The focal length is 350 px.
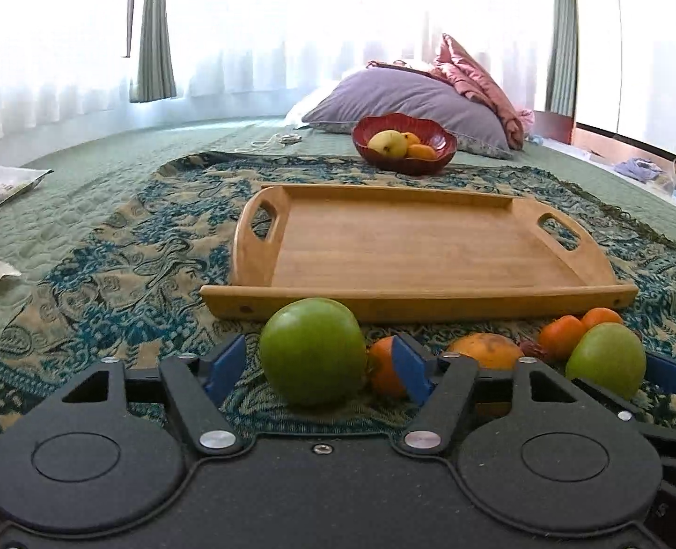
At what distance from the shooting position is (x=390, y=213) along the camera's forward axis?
0.40 metres

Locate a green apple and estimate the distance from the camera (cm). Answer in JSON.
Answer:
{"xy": [312, 349], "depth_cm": 15.8}

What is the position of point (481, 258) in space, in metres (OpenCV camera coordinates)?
(0.138, -0.014, 0.315)

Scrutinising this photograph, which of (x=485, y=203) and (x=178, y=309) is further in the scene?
(x=485, y=203)

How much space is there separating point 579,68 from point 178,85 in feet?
7.03

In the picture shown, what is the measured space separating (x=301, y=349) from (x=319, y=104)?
109.8cm

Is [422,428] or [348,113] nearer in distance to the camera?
[422,428]

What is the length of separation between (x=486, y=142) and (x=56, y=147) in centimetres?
151.2

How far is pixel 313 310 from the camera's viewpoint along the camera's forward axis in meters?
0.17

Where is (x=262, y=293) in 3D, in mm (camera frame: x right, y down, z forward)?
(-49, 12, 222)

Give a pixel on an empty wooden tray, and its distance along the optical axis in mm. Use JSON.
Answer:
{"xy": [417, 249], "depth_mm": 326}

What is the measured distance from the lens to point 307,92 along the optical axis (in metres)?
1.56

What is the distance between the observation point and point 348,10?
1333 millimetres

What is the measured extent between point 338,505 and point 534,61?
2.10 m

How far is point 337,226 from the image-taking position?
0.37 meters

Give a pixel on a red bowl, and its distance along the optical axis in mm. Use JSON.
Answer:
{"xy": [404, 167], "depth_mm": 605}

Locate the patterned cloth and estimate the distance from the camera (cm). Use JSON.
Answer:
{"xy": [127, 277], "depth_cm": 26.9}

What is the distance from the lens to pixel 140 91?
1.31 meters

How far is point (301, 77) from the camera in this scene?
152.5 centimetres

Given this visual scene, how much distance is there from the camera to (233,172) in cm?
55.2

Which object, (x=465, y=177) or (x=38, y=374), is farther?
(x=465, y=177)

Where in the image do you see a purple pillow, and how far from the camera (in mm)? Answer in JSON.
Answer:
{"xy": [412, 98], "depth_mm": 972}
